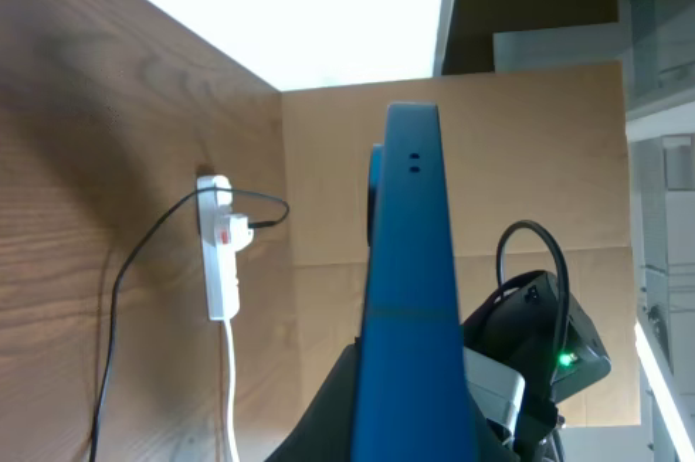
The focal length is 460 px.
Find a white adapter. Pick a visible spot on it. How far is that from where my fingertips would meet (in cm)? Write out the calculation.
Where the fingertips would meet: at (394, 370), depth ≈ 9.5 cm
White adapter: at (227, 234), depth ≈ 62.1 cm
Forward = object depth − fingertip depth = 62.1 − 9.5 = 52.6 cm
Right of the fingertips ≈ -23.1 cm
Down from the fingertips ≈ 0.3 cm
Straight-line distance = √(forward² + right² + down²) = √(52.6² + (-23.1)² + 0.3²) = 57.4 cm
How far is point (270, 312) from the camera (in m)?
0.903
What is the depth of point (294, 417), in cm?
100.6
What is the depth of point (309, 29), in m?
0.694
